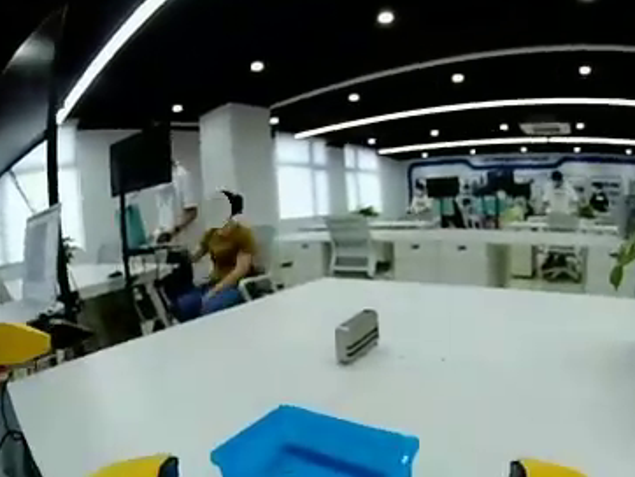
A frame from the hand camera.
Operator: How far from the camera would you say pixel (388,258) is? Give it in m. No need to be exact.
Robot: 3.18 meters or so.
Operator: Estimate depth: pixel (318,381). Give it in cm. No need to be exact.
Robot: Somewhere near 55 centimeters.
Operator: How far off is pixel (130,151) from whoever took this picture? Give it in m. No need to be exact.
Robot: It's 1.95 meters away.
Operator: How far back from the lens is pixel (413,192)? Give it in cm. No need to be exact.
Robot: About 598 centimeters from the camera.
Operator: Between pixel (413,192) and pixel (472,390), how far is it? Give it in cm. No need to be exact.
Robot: Roughly 576 centimeters.
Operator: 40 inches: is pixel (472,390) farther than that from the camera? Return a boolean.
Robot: false
